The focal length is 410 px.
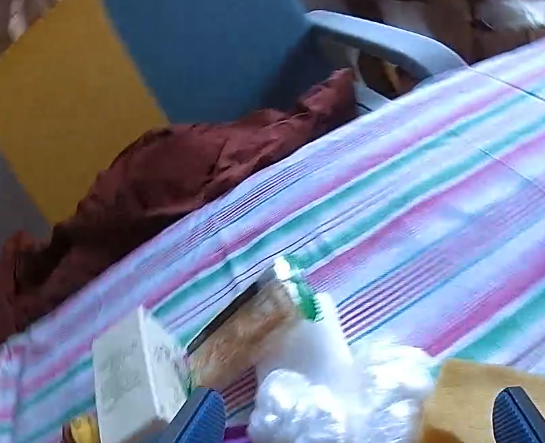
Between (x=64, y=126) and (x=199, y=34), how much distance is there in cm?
35.5

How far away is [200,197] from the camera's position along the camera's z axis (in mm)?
493

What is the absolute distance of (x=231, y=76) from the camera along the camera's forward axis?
86.3 cm

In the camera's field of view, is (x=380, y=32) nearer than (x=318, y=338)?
No

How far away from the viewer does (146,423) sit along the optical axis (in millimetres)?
206

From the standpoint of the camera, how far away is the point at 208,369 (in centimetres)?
24.7

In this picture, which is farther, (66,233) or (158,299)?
(66,233)

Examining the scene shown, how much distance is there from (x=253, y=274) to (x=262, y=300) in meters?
0.08

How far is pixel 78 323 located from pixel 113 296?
5.3 centimetres

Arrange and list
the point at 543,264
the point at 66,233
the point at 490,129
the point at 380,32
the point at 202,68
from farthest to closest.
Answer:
the point at 202,68, the point at 380,32, the point at 66,233, the point at 490,129, the point at 543,264

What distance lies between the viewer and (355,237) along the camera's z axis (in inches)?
11.96

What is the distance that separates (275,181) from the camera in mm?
403

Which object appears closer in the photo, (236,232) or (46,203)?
(236,232)

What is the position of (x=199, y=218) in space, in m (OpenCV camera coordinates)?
(-0.076, -0.004, 0.424)

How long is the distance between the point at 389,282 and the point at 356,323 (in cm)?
3.6

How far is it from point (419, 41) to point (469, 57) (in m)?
0.30

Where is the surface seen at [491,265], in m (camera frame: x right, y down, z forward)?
(0.136, 0.026, 0.230)

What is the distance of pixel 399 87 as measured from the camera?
4.017 feet

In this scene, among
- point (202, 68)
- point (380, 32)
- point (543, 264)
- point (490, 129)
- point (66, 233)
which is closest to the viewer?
point (543, 264)

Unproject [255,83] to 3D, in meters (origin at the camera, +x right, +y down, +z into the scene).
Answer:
(-0.046, -0.303, 0.878)

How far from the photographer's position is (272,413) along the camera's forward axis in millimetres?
174

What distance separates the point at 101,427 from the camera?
0.712 feet

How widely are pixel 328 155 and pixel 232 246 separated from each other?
12.8 cm
